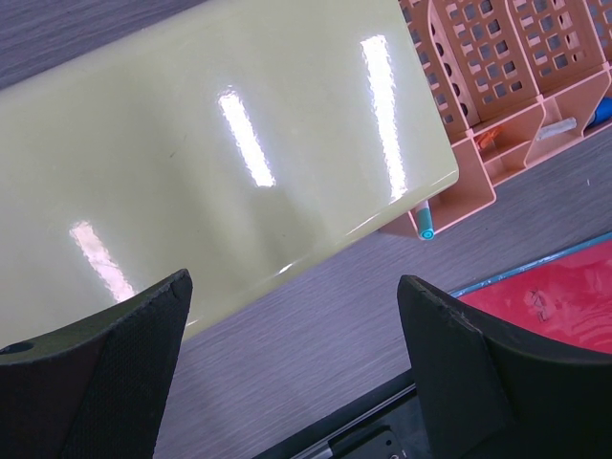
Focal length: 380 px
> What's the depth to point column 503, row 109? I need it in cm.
38.5 centimeters
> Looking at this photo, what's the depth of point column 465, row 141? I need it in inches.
12.9 inches
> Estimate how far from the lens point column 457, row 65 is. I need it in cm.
41.3 centimeters
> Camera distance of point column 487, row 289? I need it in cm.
43.0 centimeters
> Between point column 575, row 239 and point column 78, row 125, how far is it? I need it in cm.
52.5 centimeters
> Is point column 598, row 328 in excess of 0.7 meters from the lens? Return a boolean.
false
